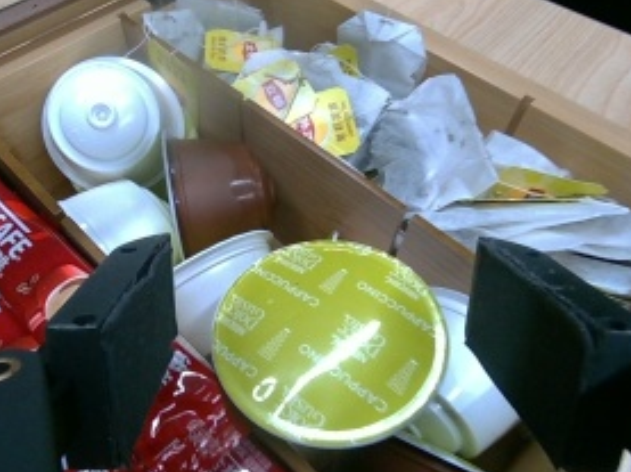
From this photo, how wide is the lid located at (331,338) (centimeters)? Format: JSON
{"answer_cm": 5.1}
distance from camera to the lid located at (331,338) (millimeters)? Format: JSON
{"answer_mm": 109}
